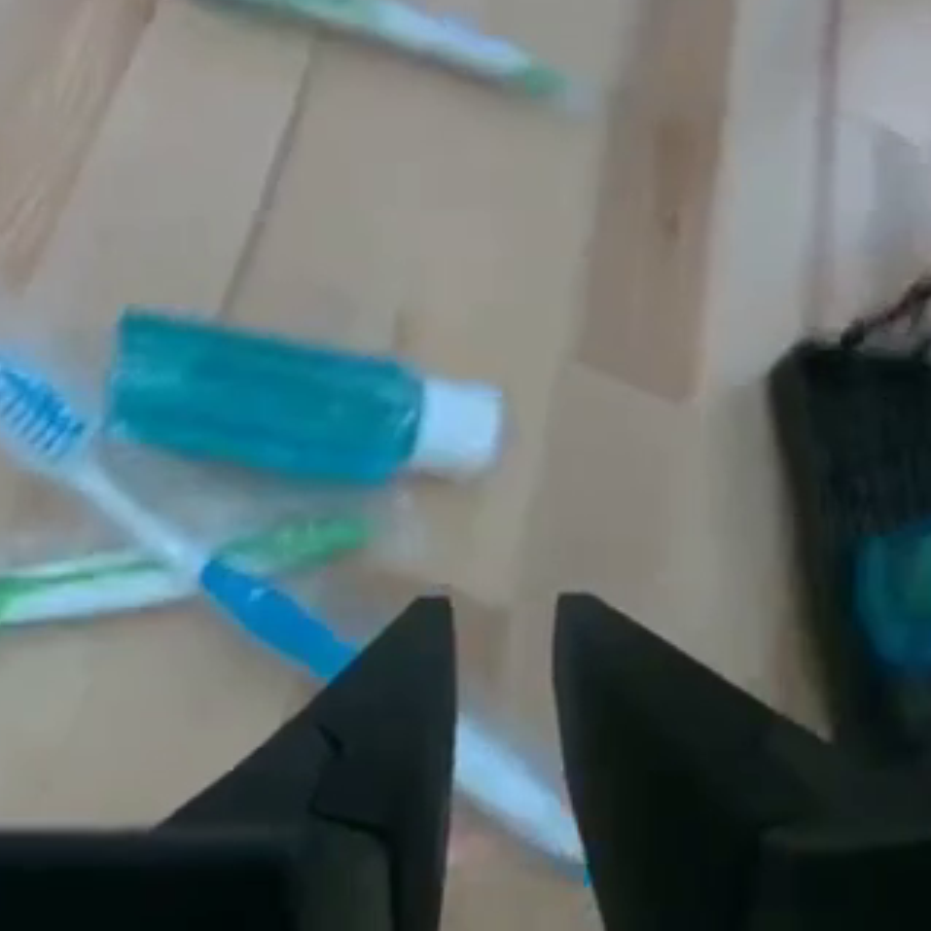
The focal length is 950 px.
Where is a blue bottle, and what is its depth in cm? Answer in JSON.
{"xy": [229, 395], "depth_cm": 21.1}
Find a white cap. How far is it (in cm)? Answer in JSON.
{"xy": [462, 407], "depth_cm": 22.6}
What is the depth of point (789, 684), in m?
0.25
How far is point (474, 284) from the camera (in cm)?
26.4
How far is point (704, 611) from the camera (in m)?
0.25
